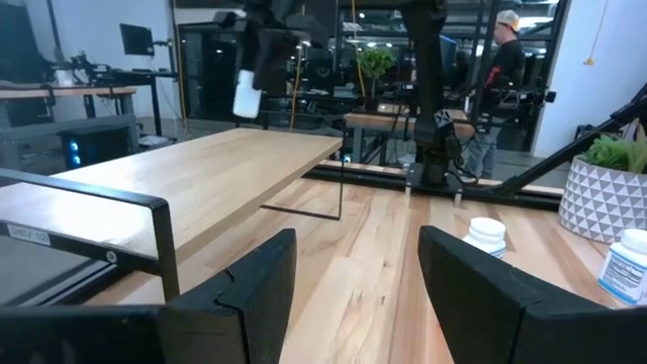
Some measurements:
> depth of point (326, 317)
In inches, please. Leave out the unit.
13.9
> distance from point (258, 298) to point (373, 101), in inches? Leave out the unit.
90.9
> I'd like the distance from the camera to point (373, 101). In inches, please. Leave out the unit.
89.3
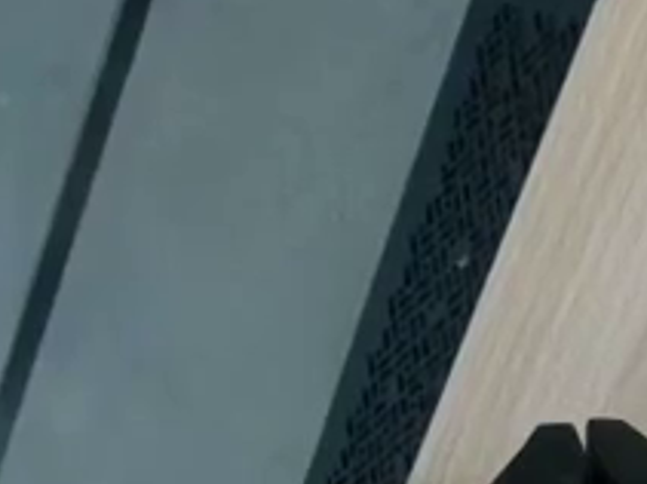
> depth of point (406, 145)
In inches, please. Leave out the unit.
56.2
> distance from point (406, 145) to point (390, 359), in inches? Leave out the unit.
29.2
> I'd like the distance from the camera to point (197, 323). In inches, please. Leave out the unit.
64.8
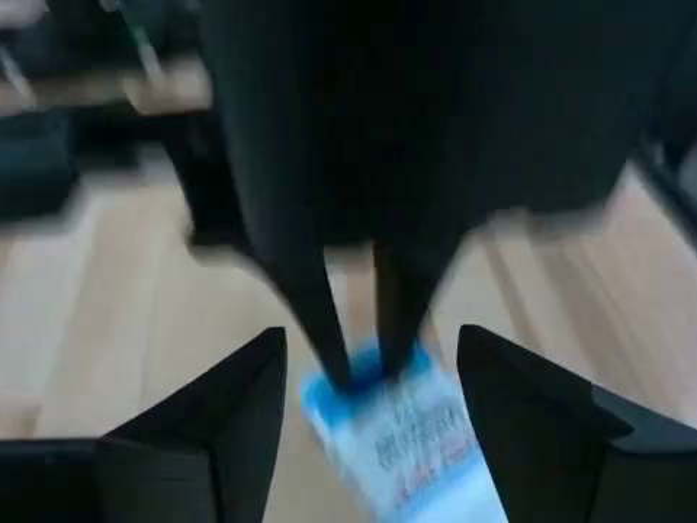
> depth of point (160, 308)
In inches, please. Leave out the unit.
9.1
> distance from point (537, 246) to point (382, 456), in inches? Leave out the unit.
6.1
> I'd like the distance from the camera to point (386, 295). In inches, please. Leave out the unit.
5.3
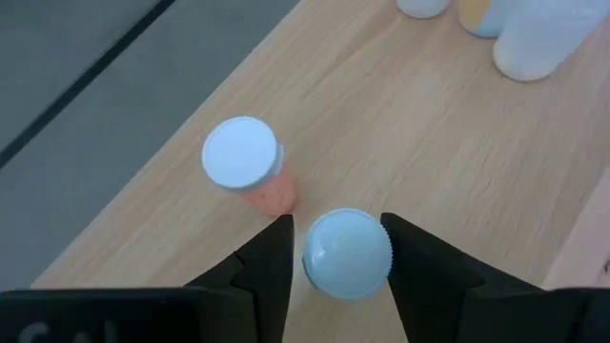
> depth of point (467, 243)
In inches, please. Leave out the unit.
5.7
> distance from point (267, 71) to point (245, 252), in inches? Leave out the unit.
5.4
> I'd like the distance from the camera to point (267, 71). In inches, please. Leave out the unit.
7.3
